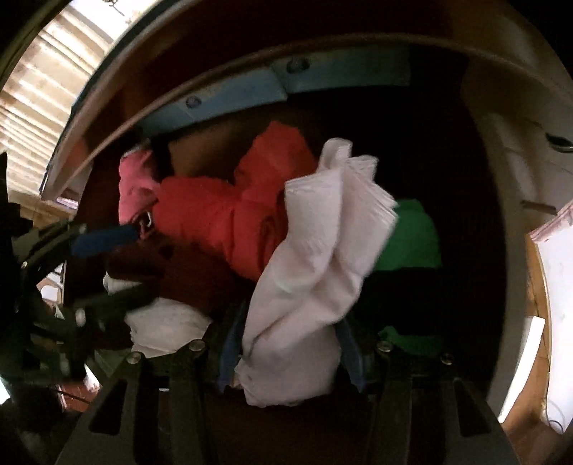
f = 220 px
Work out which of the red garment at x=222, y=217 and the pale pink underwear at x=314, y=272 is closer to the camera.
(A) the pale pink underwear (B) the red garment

(A) the pale pink underwear

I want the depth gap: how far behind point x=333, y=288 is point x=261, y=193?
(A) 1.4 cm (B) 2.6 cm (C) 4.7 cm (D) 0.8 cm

(C) 4.7 cm

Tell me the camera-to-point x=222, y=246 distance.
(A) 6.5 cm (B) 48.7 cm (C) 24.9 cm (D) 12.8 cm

(D) 12.8 cm

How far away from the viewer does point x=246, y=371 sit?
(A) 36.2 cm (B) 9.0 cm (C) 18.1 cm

(B) 9.0 cm

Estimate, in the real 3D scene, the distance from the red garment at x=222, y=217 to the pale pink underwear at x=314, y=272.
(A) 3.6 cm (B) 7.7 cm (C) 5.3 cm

(B) 7.7 cm

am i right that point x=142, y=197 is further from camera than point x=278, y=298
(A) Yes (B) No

(A) Yes

